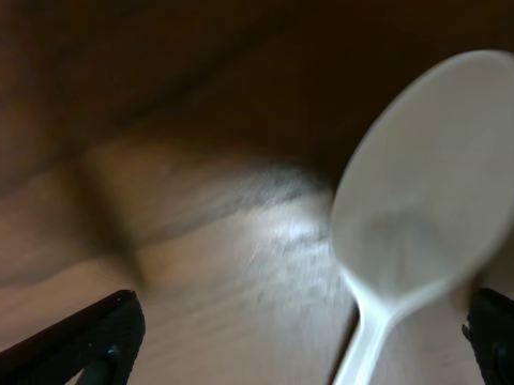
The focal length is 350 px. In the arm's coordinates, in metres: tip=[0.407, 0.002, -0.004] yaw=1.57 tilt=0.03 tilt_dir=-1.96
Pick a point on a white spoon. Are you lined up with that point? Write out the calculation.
White spoon: pixel (434, 188)
Going straight down, the gripper lands at: (299, 299)
Offset right in the picture ≈ 0.031 m
Offset up in the picture ≈ 0.039 m
Picture right, in the arm's axes = (cos(yaw), sin(yaw)) = (cos(1.57), sin(1.57)) = (0.001, 1.000)
Picture up, in the arm's axes = (-sin(yaw), cos(yaw)) = (-1.000, 0.001)
Move = offset right × picture right + offset up × picture up = 0.031 × (0.001, 1.000) + 0.039 × (-1.000, 0.001) = (-0.039, 0.031) m
New position = tip + move = (0.407, 0.002) + (-0.039, 0.031) = (0.368, 0.033) m
Length of the move = √((-0.039)² + 0.031²) = 0.050 m
Lined up (within 0.02 m)? 0.050 ≥ 0.02, so no
